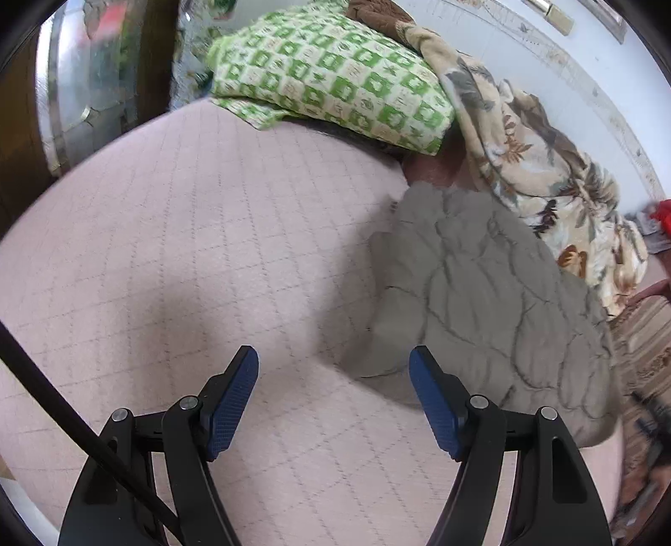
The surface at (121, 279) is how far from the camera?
7.4 inches
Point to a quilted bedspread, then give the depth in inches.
(188, 236), 9.7 inches
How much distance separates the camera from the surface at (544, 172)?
16.2 inches
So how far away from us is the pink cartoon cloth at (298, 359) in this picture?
This image doesn't seem to have a pink cartoon cloth in it.
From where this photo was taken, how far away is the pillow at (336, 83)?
14.0 inches
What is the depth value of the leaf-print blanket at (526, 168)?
16.4 inches
